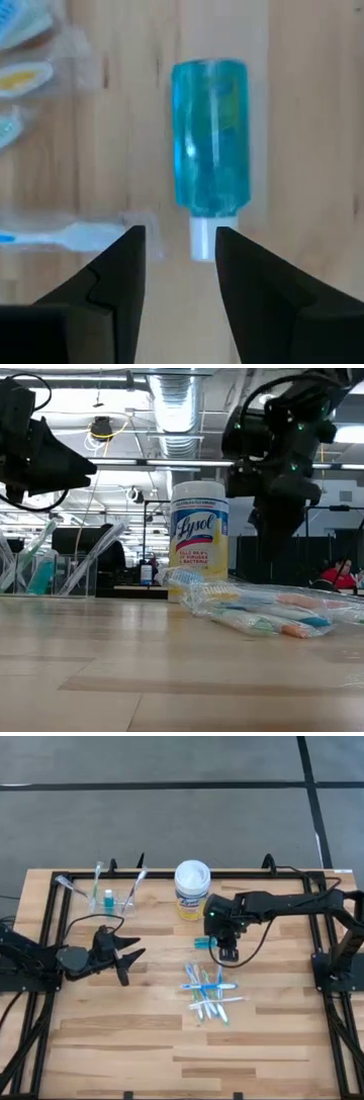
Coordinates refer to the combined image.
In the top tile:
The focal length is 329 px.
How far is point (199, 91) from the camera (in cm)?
14.4
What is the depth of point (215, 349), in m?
0.171
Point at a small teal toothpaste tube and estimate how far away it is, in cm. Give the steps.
Location: (210, 136)
Opposite edges: (209, 59), (213, 259)
Span in pixels = sqrt((213 - 209)^2 + (259 - 59)^2) = 200 px
True span: about 9.0 cm
Distance from the camera = focal length * true span / span in pixels = 329 * 9.0 / 200 = 14.8 cm
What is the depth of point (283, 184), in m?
0.165
